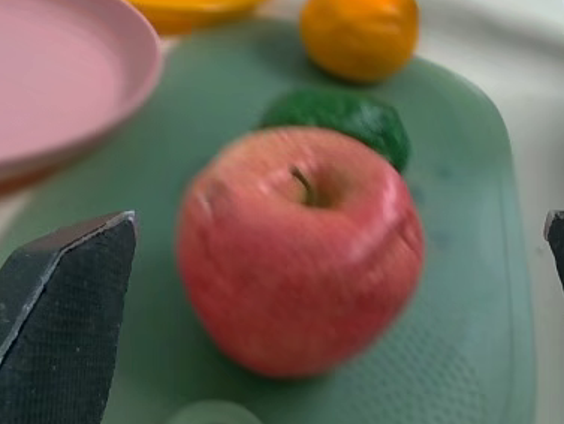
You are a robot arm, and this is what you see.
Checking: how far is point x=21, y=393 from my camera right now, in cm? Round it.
roughly 6 centimetres
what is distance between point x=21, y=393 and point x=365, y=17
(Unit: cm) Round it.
roughly 30 centimetres
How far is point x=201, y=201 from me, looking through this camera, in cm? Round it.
roughly 18 centimetres
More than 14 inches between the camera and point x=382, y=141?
no
